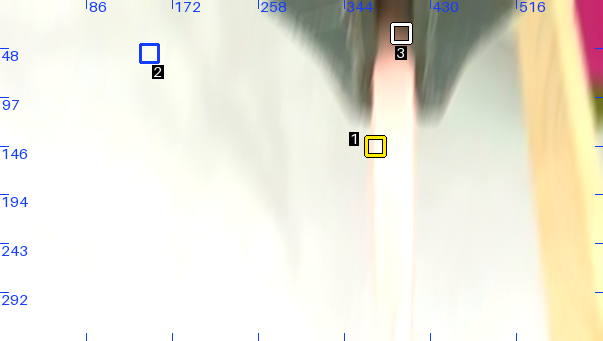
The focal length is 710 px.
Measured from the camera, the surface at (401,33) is 10.1 cm away.
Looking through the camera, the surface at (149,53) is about 54.5 cm away.
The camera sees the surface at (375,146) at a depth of 11.4 cm.
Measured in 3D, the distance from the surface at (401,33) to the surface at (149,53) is 46.7 cm.
